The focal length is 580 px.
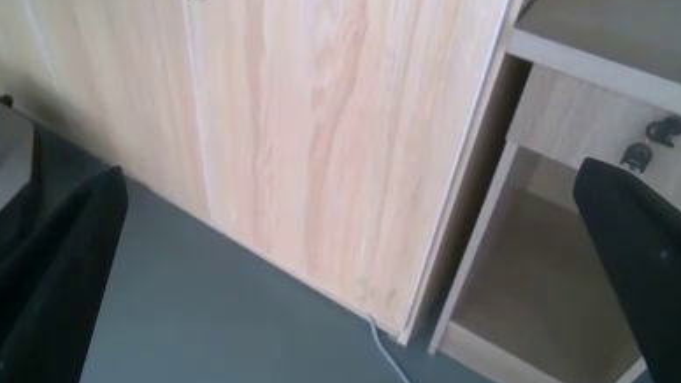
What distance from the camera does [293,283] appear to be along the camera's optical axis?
46.57 inches

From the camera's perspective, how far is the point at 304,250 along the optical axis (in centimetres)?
104.4

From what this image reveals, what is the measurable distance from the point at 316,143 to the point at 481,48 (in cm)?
29.8

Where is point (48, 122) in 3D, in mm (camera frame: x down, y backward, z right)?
(-157, -1265, -669)

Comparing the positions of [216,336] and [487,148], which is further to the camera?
[216,336]

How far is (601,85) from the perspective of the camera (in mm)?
597

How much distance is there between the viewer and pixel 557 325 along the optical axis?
40.94 inches

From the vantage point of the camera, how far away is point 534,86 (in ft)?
2.118

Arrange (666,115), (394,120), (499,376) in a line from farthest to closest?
(499,376), (394,120), (666,115)

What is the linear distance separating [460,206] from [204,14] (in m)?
0.456

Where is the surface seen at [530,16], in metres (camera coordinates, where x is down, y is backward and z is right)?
(-0.183, -0.627, 0.200)

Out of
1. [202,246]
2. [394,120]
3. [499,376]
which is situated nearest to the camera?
[394,120]

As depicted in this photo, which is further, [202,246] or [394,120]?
[202,246]

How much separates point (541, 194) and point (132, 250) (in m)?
0.869

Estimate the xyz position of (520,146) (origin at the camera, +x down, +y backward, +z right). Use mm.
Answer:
(-52, -717, 217)

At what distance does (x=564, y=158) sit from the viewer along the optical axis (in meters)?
0.684

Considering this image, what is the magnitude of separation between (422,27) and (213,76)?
363 mm

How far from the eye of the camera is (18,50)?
3.736ft

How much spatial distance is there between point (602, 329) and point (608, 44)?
619mm

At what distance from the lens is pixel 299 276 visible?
3.647 feet

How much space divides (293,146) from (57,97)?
24.41 inches

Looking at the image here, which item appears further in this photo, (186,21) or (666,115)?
(186,21)

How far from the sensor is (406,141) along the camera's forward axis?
769 millimetres
